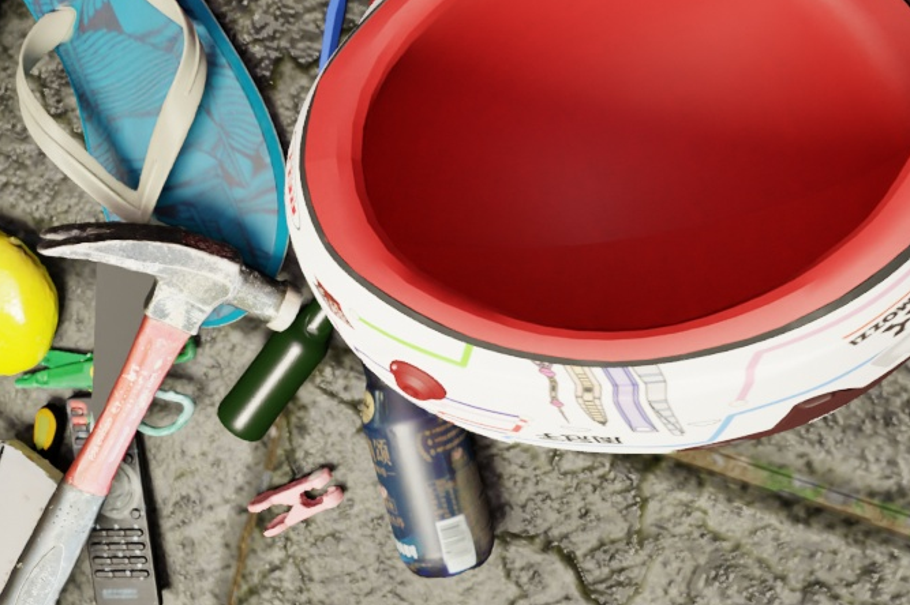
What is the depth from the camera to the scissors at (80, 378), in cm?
75.7
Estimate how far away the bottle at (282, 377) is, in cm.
71.0
